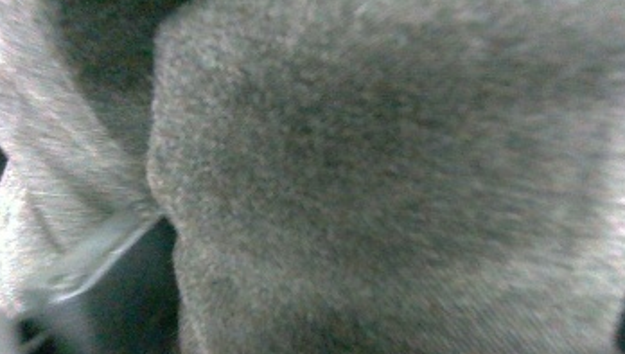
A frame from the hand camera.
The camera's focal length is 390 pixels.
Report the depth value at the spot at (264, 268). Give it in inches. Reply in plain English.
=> The depth is 2.7 inches.
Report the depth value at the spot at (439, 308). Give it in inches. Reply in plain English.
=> The depth is 2.4 inches.
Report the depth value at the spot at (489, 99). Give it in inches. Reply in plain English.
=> The depth is 2.2 inches.
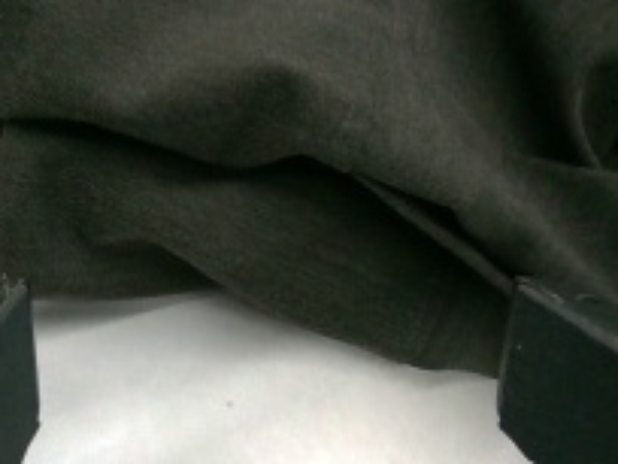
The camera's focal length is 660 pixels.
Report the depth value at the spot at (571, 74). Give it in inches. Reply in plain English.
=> The depth is 7.5 inches.
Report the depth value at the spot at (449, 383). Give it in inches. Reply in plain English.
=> The depth is 8.2 inches.
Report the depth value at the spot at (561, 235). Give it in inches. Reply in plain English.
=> The depth is 7.4 inches.
